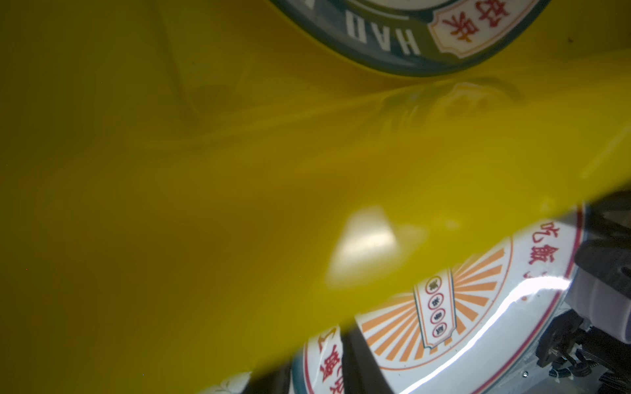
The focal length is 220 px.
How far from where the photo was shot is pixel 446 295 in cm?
14.8

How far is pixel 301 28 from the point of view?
3.09 inches

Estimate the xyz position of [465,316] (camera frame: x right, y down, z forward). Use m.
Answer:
(0.106, 0.078, 0.156)

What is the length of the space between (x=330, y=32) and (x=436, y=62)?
2.03 inches

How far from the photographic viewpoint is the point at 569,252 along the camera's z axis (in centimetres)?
15.8

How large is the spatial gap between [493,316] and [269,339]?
0.164m

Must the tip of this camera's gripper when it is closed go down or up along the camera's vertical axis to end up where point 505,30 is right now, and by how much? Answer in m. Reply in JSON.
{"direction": "up", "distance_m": 0.124}

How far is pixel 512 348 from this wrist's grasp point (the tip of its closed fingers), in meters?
0.182

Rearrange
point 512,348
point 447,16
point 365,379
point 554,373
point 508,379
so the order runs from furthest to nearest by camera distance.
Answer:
point 554,373, point 508,379, point 512,348, point 447,16, point 365,379

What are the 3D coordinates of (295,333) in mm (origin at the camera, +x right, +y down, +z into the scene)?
(-10, 66, 115)

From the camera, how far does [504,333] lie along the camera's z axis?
0.169m

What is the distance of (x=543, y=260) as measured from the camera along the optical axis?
158 millimetres

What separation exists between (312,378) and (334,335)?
2.3 cm

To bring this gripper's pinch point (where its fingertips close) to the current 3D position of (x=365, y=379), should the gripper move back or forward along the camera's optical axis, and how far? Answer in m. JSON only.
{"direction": "back", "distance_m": 0.033}

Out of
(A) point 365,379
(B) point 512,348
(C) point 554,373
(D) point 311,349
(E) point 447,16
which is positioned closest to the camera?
(A) point 365,379

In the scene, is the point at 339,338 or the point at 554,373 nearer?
the point at 339,338

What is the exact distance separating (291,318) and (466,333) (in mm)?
134

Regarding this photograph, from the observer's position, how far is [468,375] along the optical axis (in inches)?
6.62

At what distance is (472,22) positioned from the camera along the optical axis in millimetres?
98

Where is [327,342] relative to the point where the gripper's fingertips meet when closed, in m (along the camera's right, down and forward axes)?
(0.007, 0.024, 0.027)

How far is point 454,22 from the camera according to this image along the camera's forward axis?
0.097 meters

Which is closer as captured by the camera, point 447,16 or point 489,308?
point 447,16

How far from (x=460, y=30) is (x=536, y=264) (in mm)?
159

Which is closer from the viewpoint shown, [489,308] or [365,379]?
[365,379]

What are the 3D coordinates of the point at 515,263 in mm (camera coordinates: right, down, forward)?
(139, 43, 154)

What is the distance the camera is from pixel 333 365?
123 mm
